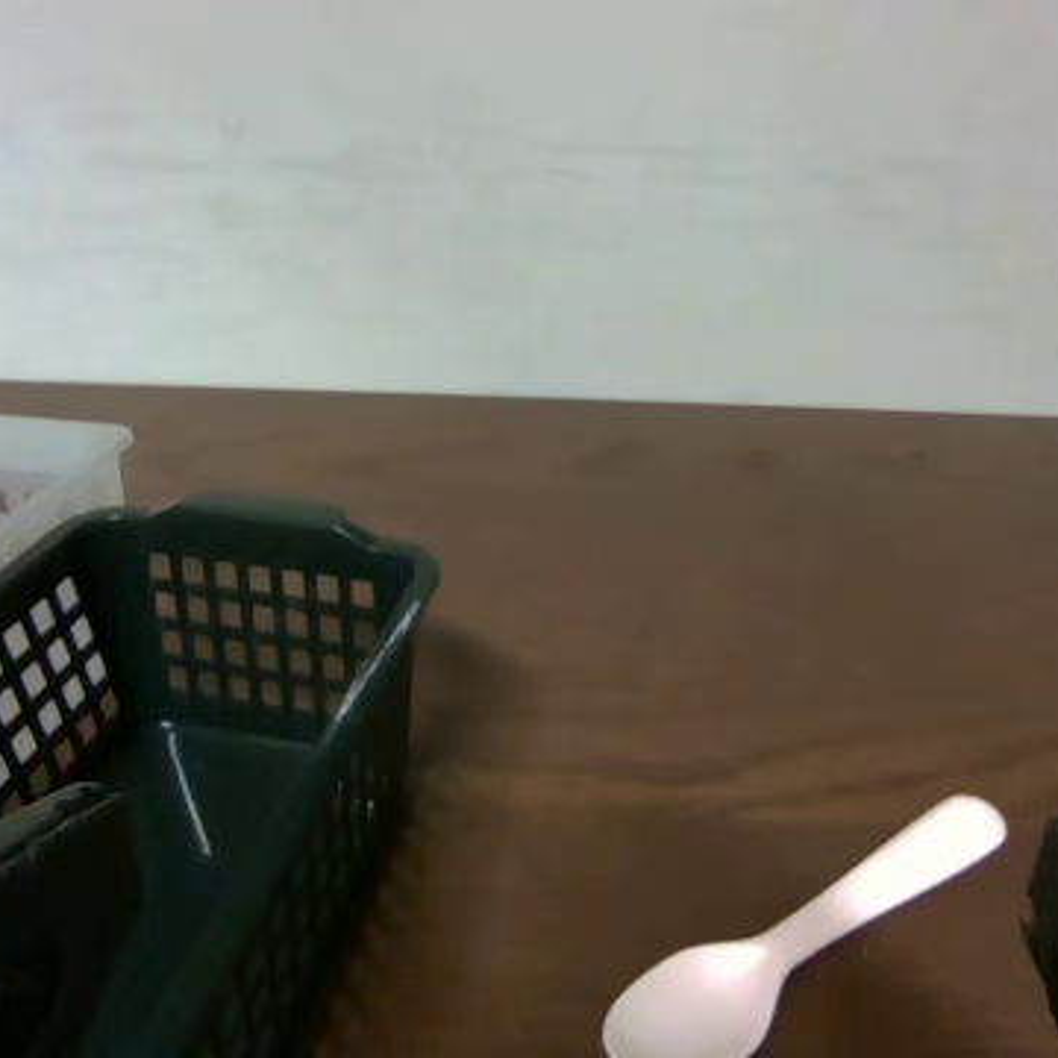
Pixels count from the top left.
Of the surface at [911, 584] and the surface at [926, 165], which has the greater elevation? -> the surface at [926, 165]
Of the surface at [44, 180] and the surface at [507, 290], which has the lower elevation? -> the surface at [507, 290]
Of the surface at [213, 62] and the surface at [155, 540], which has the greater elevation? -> the surface at [213, 62]
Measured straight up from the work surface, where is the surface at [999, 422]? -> 0.0 cm
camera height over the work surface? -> 24.5 cm
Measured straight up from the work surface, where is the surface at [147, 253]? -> 8.7 cm
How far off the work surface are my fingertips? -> 16.6 cm
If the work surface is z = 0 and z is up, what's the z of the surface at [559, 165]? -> 14.4 cm
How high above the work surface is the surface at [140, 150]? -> 14.7 cm
